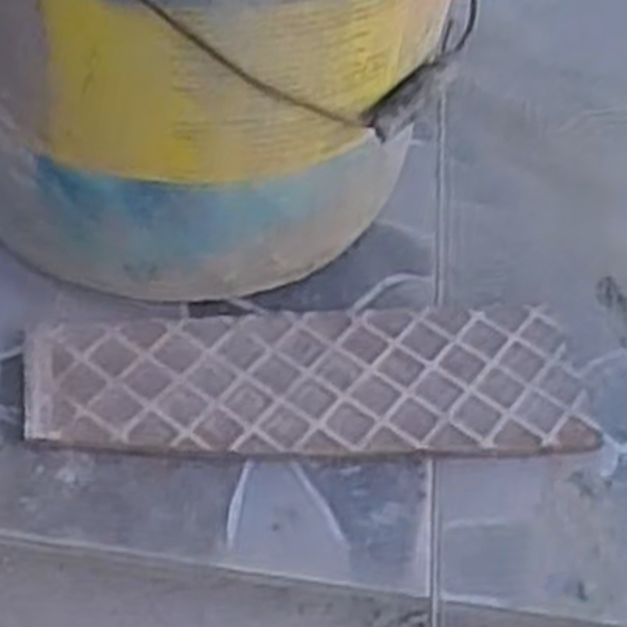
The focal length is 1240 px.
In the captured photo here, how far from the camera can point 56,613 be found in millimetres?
545

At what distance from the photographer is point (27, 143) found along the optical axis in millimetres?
589

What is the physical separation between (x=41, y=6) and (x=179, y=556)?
249 mm

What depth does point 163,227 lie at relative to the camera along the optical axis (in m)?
0.604

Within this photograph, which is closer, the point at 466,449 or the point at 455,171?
the point at 466,449

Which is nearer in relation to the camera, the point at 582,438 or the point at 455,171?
the point at 582,438

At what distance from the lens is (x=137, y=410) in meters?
0.596

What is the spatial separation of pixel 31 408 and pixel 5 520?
2.29 inches

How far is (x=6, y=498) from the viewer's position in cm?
56.4

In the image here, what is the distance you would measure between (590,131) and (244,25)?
14.19 inches

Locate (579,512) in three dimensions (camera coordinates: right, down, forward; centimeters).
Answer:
(12.5, 9.4, 59.6)

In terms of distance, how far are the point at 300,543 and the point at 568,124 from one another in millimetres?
370

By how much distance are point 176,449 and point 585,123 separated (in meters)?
0.378

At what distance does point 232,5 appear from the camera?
0.501 meters

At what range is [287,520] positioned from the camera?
22.61 inches

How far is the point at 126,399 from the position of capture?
1.966 feet

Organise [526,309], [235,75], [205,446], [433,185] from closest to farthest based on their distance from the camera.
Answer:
[235,75] → [205,446] → [526,309] → [433,185]

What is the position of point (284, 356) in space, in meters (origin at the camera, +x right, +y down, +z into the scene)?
(-0.015, 0.022, 0.629)

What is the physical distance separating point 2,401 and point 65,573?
93 mm

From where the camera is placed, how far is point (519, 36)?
88.0 centimetres

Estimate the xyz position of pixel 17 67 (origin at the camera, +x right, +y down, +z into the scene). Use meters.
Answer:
(-0.134, -0.111, 0.552)

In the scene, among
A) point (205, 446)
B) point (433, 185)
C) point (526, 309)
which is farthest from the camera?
point (433, 185)
